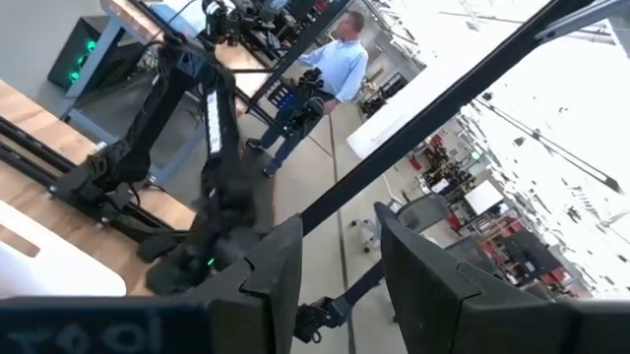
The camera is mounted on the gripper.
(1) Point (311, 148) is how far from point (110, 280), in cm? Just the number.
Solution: 421
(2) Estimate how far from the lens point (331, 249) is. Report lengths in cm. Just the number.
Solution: 315
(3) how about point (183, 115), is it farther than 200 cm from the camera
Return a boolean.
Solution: true
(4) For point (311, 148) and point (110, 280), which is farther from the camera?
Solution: point (311, 148)
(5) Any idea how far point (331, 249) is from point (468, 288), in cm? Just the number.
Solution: 316
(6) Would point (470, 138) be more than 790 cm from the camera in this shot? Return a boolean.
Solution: false
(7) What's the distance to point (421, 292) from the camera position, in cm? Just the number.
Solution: 8
